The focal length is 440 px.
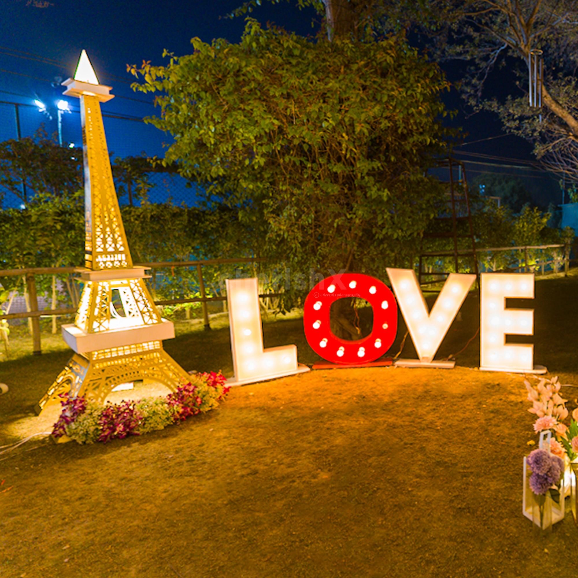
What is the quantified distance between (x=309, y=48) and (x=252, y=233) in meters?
4.40

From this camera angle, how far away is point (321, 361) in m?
6.49

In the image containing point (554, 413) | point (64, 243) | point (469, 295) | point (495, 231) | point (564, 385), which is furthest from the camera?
point (495, 231)

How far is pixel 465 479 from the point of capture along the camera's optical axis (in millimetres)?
3184

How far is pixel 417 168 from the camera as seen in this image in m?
6.68

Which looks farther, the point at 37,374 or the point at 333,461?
the point at 37,374

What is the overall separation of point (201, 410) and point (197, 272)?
4.86 metres

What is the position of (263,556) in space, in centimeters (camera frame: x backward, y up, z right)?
(-247, -152, -15)

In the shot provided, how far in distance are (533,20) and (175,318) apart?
11.2 metres

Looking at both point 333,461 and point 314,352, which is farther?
point 314,352

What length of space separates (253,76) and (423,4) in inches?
134

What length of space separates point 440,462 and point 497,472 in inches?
16.1

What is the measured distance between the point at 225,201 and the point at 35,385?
4608mm

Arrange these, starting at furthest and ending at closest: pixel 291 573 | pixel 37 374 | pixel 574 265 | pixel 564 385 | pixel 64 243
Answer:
pixel 574 265
pixel 64 243
pixel 37 374
pixel 564 385
pixel 291 573

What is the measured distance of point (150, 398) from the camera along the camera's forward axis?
4.67m

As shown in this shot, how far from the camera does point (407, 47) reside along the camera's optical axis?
5.97 meters

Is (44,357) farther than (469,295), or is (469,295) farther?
(469,295)

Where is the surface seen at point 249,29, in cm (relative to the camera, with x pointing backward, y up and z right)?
(-541, 323, -49)

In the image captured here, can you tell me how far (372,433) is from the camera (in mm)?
4062

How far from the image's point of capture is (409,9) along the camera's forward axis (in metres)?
7.48

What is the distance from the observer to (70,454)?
3938 millimetres

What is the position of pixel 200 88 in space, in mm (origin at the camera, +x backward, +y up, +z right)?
(-5598, 2582, -1136)

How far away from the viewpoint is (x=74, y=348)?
4.29m
